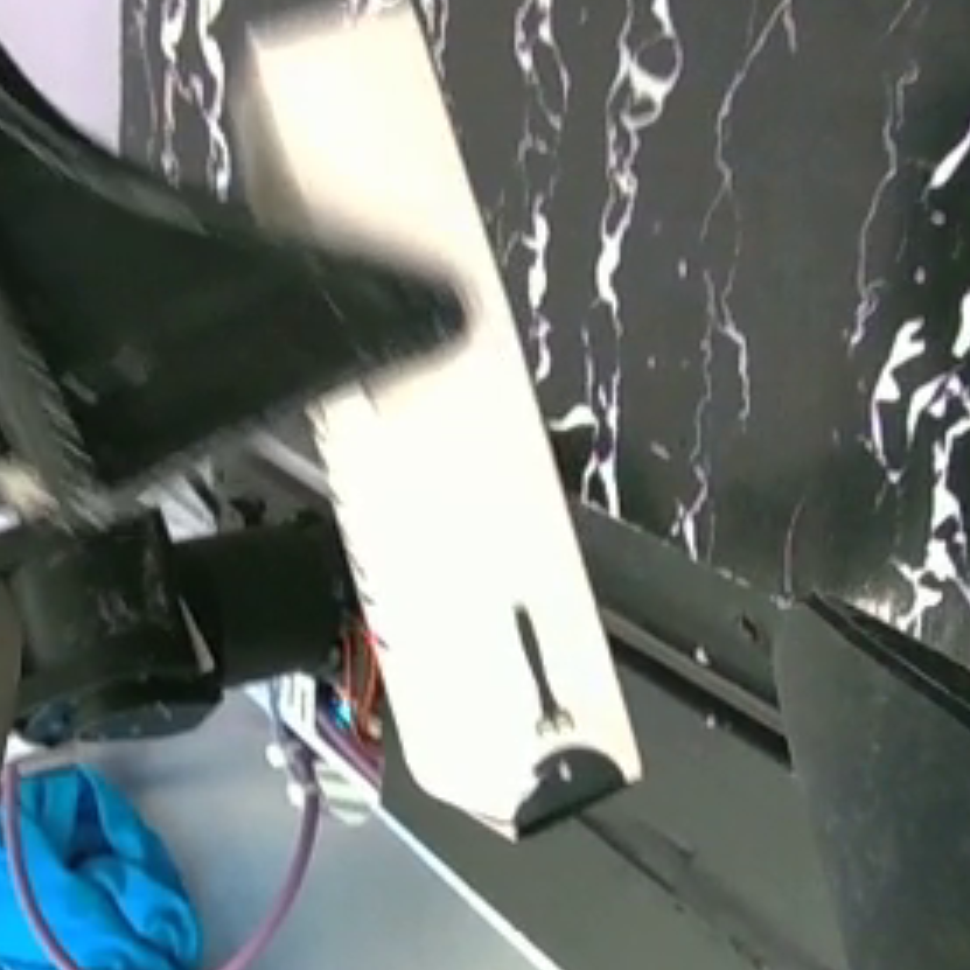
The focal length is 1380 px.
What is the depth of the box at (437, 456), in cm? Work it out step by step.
Actual size ≈ 17.0 cm
Edge pixels: (310, 12), (542, 824)
Size in the image = sqrt((542 - 310)^2 + (824 - 12)^2) = 844 px
Depth = focal length * actual size / size in the image = 1380 * 17.0 / 844 = 27.8 cm
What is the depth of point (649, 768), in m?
0.423
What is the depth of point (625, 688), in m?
0.429
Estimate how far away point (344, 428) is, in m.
0.287
